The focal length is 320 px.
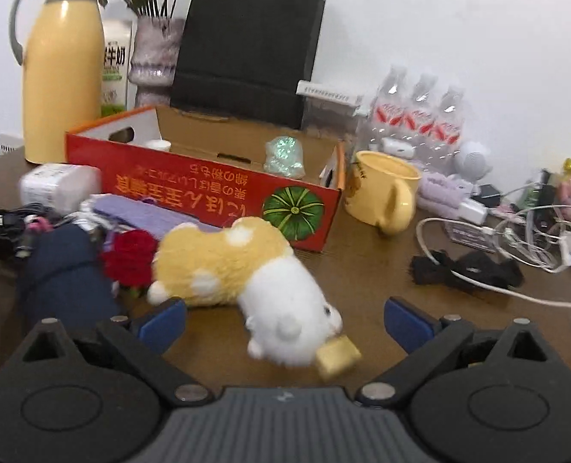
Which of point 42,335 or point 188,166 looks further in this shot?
point 188,166

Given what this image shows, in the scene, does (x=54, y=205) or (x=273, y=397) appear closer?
(x=273, y=397)

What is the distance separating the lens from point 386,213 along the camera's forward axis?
38.2 centimetres

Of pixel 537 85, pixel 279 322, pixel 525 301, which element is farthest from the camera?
pixel 537 85

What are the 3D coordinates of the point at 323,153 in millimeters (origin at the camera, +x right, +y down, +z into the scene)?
(61, -124, 497)

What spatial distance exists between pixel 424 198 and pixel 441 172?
14.2 centimetres

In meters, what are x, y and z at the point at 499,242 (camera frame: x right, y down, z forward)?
(0.352, 0.021, 0.441)

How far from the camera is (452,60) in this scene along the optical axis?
50.5cm

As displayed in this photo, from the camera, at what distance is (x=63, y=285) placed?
0.557 feet

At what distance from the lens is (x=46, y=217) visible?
0.247m

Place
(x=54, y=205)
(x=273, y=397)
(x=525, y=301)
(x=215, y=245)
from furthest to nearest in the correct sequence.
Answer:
(x=525, y=301), (x=54, y=205), (x=215, y=245), (x=273, y=397)

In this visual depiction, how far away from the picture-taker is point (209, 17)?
47.9 centimetres

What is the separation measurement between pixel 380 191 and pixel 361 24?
383 mm

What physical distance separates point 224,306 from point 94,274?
0.100 meters

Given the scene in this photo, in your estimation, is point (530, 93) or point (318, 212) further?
point (530, 93)

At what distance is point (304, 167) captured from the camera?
0.504 m

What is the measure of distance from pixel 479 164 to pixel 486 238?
0.172 meters

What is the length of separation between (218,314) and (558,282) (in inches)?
20.27

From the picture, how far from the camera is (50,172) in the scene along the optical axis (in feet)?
0.906

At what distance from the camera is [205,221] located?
1.079 feet

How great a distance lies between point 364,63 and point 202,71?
316 mm

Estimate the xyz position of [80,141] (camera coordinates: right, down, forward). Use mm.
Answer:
(-238, -102, 303)

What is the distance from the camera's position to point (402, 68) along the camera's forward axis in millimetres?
531
